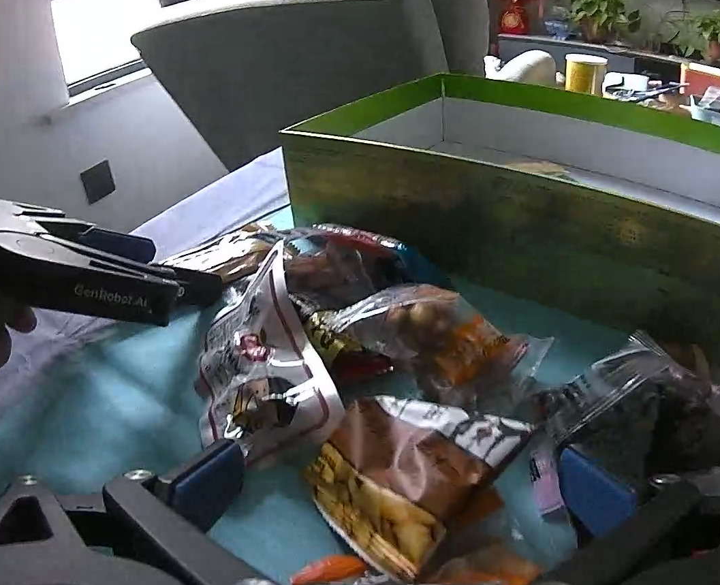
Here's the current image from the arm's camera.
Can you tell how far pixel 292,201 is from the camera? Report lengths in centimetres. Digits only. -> 32.2
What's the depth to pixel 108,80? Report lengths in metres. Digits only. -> 1.126
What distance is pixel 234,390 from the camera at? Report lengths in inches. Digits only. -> 7.3
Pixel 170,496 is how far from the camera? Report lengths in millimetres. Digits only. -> 92
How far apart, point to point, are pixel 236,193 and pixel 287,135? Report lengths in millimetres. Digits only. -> 123
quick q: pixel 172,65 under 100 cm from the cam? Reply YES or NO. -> YES
